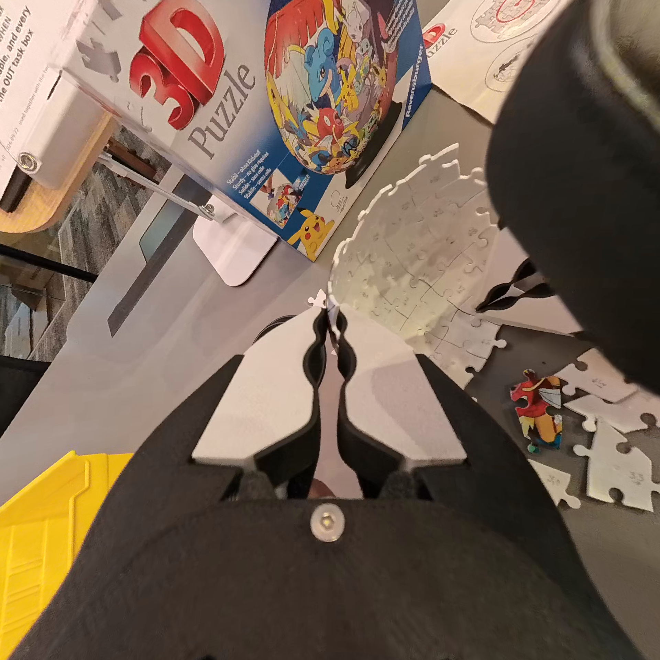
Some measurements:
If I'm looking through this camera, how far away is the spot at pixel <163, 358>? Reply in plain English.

The depth is 37.0cm.

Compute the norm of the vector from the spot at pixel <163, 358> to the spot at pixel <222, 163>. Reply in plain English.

My estimate is 28.9cm.

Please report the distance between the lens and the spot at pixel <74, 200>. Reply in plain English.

It's roughly 321.6cm from the lens.

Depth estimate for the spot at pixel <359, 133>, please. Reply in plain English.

It's 22.6cm away.

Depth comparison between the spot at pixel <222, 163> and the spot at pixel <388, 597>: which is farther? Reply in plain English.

The spot at pixel <222, 163> is further.

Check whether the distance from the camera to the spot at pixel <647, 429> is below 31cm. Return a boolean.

true

